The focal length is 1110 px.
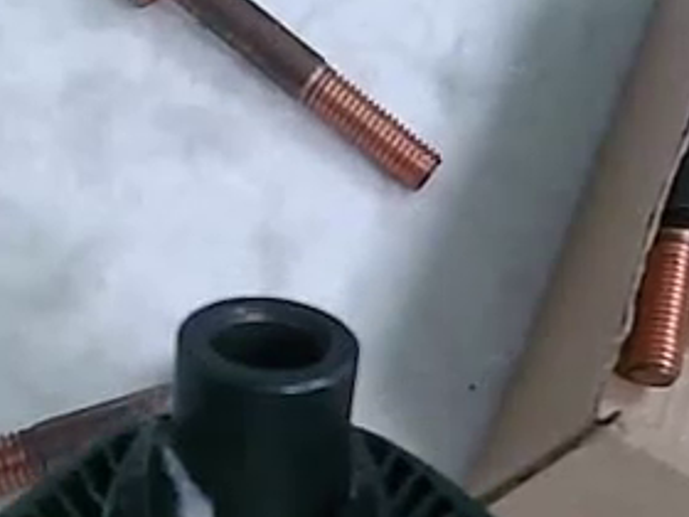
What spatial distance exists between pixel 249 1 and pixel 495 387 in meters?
0.088

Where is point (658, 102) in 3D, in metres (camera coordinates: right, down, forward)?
(0.057, -0.028, 0.207)

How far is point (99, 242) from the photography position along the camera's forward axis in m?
0.198

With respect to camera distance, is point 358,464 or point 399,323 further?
point 399,323

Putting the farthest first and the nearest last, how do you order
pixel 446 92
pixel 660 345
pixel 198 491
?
pixel 446 92 > pixel 660 345 > pixel 198 491

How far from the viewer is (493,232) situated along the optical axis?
21.9 centimetres

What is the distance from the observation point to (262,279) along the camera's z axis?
0.663 feet

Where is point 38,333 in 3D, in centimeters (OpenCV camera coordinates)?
(-5.2, 1.3, 18.7)

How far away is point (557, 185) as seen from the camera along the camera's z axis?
22.8 cm

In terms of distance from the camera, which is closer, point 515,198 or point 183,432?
point 183,432

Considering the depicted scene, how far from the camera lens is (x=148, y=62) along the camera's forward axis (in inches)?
8.57

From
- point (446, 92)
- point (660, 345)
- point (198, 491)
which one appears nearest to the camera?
point (198, 491)

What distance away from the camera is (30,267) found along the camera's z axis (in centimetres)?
19.2

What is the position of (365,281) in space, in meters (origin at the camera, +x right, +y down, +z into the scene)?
(0.004, 0.004, 0.207)

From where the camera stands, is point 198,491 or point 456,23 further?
point 456,23

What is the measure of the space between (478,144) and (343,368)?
0.118 meters

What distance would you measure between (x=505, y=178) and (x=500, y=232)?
1.3 centimetres

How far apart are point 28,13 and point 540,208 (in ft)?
0.354

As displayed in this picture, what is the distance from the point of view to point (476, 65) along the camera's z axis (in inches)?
9.34

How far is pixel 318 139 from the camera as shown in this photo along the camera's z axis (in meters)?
0.219

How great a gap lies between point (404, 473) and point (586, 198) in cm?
11.3

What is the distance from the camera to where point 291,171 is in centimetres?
21.4

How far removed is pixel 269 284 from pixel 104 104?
47mm
